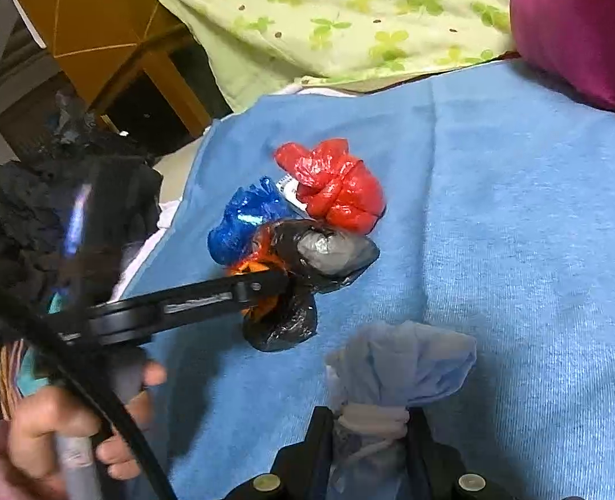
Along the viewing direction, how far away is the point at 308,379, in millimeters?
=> roughly 205 millimeters
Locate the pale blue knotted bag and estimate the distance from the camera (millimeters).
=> 393,378, 105 millimeters
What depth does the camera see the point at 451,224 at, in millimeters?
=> roughly 230 millimeters
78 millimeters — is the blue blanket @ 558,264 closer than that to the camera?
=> nope
